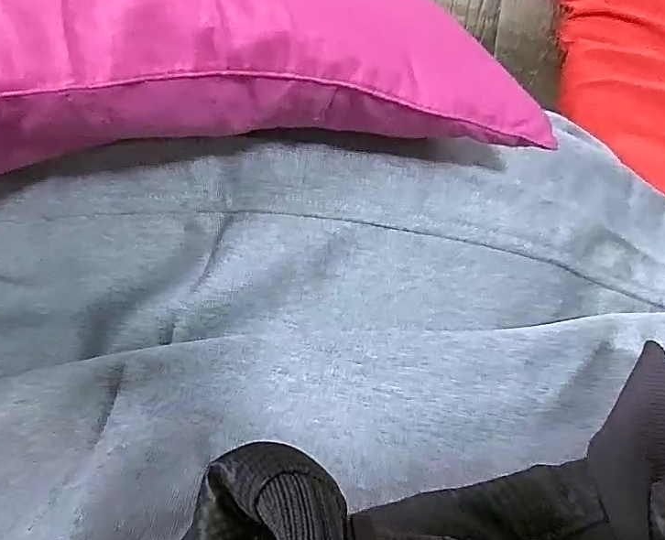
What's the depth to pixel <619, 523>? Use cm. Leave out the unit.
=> 20.5
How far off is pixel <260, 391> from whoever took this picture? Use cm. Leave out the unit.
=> 27.3
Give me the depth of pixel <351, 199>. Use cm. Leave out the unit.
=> 32.0
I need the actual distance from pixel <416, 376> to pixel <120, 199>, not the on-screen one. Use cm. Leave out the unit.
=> 19.6
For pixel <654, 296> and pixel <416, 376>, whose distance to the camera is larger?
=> pixel <654, 296>
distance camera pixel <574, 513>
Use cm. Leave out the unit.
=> 20.8
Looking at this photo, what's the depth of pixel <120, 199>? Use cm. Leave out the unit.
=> 31.6
